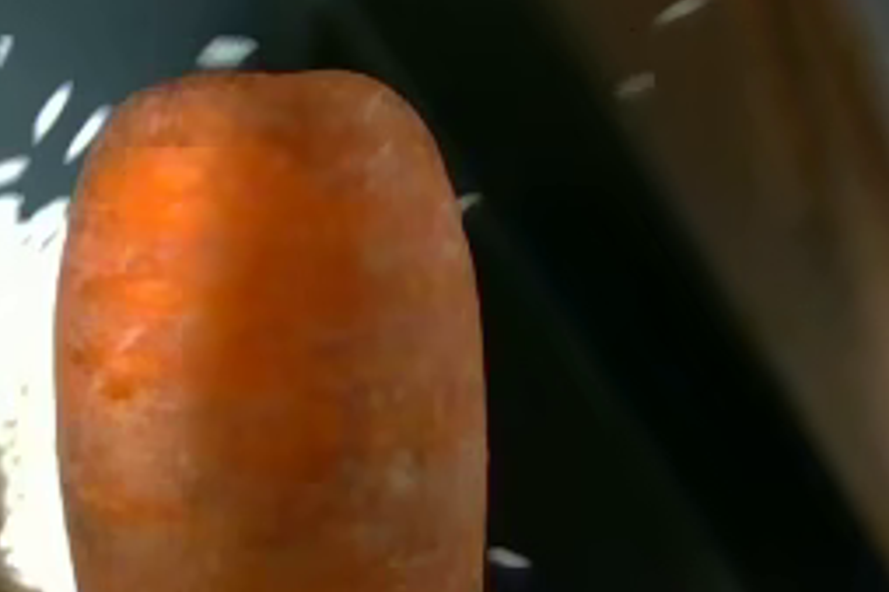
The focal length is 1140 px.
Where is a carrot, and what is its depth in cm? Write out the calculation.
Location: (267, 338)
Edges: (71, 544), (481, 544)
Apparent span = 481 - 71 = 410 px
Real span ≈ 2.8 cm
Depth = focal length * real span / apparent span = 1140 * 2.8 / 410 = 7.8 cm
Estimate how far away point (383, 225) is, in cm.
7.4
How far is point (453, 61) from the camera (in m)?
0.158
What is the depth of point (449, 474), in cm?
7.6
